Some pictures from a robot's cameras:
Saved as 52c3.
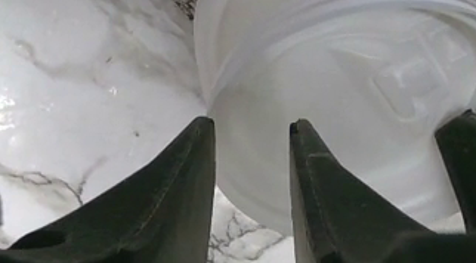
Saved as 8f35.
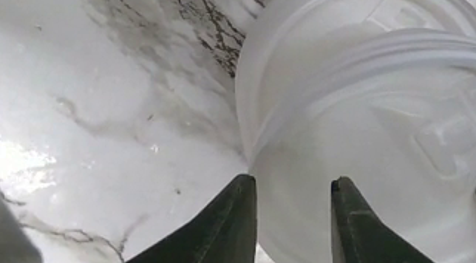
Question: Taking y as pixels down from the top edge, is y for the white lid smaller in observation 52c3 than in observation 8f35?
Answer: yes

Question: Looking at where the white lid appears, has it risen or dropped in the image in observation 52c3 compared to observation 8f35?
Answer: risen

